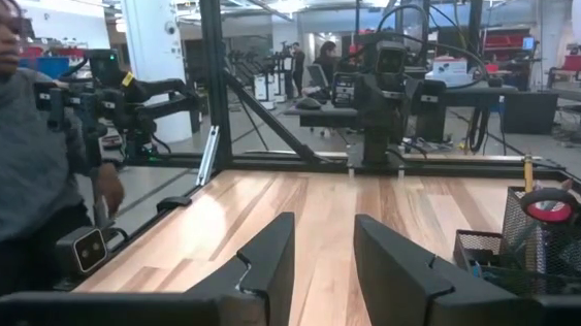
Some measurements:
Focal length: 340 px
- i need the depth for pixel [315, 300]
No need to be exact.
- 36 centimeters
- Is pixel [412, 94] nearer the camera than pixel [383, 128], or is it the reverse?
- Pixel [412, 94]
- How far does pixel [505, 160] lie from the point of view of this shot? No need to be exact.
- 76 centimeters
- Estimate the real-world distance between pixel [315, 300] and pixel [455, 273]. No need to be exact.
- 32 centimeters
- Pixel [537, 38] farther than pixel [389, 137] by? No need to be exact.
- 337 centimeters
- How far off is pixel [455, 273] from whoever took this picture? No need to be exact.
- 7 centimeters
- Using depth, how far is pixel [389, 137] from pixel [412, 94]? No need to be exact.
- 19 centimeters
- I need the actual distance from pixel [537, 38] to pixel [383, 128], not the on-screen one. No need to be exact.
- 465 centimeters
